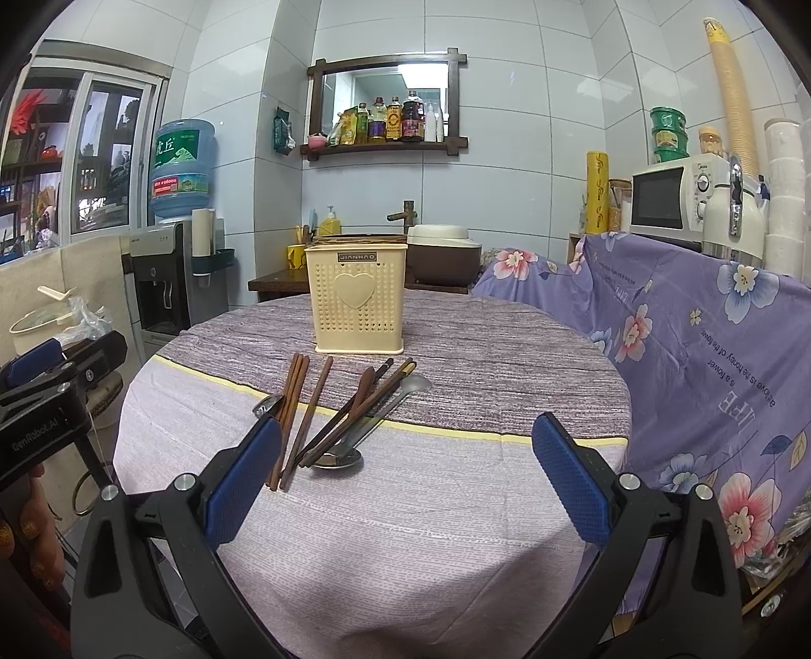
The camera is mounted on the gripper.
How much is the width of the cream holder at <358, 299>?
1: 0.083m
2: 0.130m
3: 0.053m
2
Distance, the single chopstick at <310, 413> to the wooden spoon at <364, 388>?
1: 0.667m
2: 0.308m
3: 0.142m
4: 0.065m
4
Which of the wooden spoon at <364, 388> or the round worktop at <406, 533> is the shorter distance from the camera?
1: the round worktop
2: the wooden spoon
1
Who is nearer to the camera, the cream holder at <358, 299> or the long metal spoon at <378, 418>?
1: the long metal spoon
2: the cream holder
1
